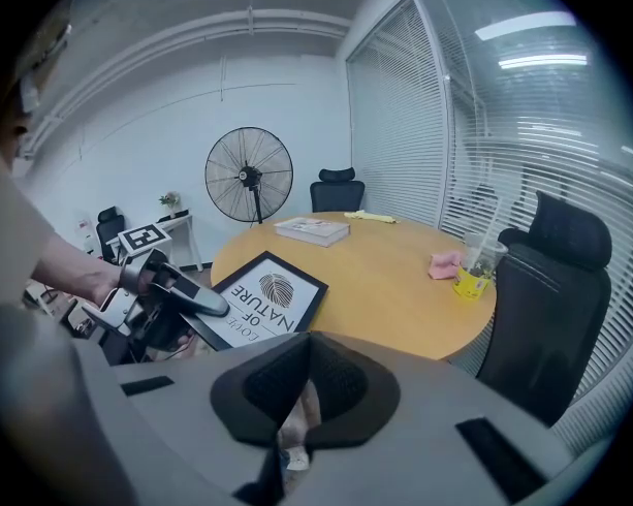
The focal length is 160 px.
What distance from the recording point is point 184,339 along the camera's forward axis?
0.494 ft

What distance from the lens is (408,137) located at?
790mm

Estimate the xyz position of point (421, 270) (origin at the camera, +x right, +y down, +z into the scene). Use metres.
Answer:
(0.275, 0.044, 0.365)

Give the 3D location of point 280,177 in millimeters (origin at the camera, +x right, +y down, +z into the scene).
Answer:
(-291, -616, 1175)

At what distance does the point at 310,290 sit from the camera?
0.286 m

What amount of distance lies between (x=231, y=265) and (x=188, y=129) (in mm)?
2007

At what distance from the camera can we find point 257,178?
1.190 meters

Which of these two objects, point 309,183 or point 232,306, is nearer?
point 232,306

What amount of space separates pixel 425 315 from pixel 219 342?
1.056 feet

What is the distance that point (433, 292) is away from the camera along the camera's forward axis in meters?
0.284

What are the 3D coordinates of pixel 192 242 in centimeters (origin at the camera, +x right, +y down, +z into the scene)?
(-154.8, -13.7, 164.5)

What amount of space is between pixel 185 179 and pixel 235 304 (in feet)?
6.679

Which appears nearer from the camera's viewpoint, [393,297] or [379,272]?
[393,297]

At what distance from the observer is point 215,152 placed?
97.3 cm

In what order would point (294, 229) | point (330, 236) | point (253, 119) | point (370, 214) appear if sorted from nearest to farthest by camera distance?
point (330, 236)
point (294, 229)
point (370, 214)
point (253, 119)

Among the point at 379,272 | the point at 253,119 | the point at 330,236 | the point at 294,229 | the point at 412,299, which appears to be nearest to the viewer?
the point at 412,299

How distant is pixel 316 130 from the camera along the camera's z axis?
143.3 centimetres

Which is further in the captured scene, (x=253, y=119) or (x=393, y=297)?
(x=253, y=119)

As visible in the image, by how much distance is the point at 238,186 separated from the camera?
1182 millimetres

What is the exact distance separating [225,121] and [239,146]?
0.721m

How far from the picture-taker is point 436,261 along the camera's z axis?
13.59 inches

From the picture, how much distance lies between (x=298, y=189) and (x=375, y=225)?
1193mm

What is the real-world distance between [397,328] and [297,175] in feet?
5.660
